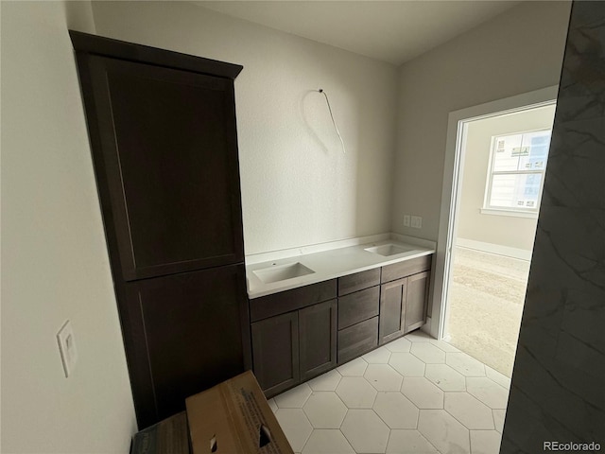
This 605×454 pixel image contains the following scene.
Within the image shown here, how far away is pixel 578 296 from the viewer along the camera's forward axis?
0.62 meters

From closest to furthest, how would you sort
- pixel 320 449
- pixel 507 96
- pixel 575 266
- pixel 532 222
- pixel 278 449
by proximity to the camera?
pixel 575 266 < pixel 278 449 < pixel 320 449 < pixel 507 96 < pixel 532 222

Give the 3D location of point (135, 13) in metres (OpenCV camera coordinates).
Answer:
(-0.98, -1.25, 1.46)

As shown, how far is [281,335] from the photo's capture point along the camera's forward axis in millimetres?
1631

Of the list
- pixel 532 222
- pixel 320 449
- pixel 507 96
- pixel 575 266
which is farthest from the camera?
pixel 532 222

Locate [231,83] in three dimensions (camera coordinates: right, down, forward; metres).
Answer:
(-0.36, -0.71, 1.24)

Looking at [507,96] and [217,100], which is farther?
[507,96]

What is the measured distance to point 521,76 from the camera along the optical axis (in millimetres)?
1665

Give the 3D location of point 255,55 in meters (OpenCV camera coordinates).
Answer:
(-0.34, -1.25, 1.82)

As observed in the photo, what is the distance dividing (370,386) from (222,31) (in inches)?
107

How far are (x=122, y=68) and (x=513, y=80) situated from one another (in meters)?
2.32

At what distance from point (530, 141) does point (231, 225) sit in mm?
5420

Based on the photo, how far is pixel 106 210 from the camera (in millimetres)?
1083

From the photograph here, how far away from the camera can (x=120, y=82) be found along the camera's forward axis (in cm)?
104

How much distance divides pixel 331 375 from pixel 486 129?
5.30 m

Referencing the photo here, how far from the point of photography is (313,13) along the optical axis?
5.60 feet

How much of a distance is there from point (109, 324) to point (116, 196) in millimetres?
538

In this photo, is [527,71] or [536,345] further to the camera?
[527,71]

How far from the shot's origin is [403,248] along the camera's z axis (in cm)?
244

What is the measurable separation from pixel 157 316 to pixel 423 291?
220 cm

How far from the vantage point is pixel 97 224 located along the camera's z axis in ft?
3.36

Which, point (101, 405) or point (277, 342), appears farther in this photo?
point (277, 342)

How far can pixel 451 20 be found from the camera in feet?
5.85
